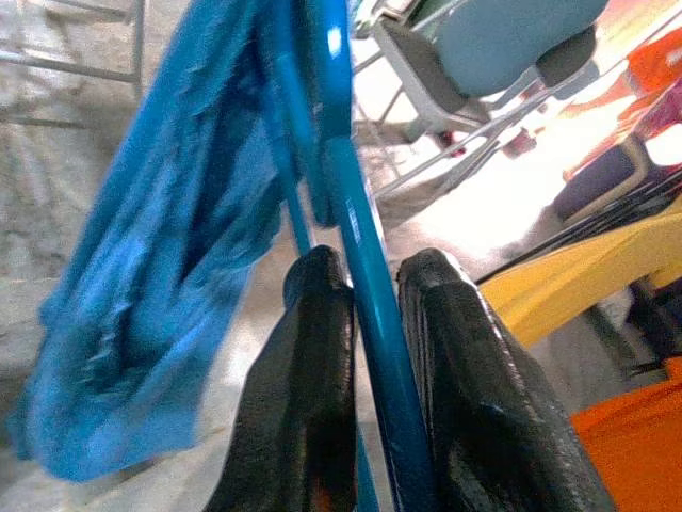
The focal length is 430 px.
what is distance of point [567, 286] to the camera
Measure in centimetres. 79.6 centimetres
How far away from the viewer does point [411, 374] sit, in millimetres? 76 millimetres
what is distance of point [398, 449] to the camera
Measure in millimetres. 72 millimetres
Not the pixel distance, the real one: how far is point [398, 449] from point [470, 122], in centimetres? 116.1 centimetres
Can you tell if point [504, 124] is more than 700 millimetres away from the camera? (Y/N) Y
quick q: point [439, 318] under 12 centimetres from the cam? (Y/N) Y
